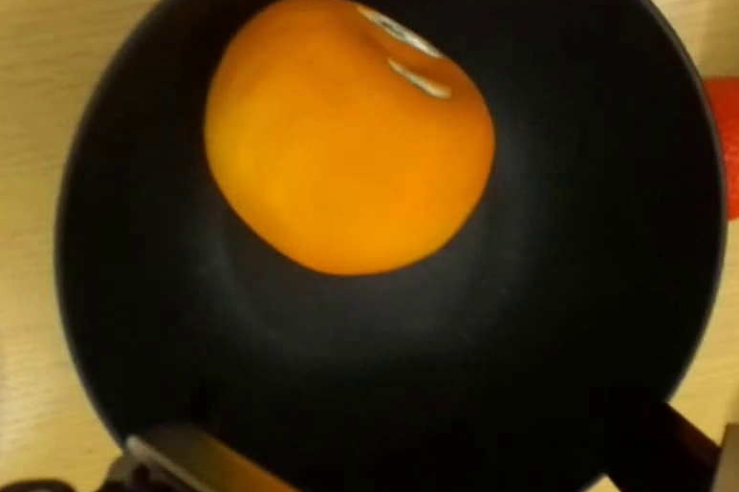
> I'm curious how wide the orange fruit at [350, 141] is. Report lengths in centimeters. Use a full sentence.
In reality, the orange fruit at [350, 141] is 7.8 cm wide.
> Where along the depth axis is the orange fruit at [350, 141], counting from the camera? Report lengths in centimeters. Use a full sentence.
The distance between the lens and the orange fruit at [350, 141] is 17.4 cm.
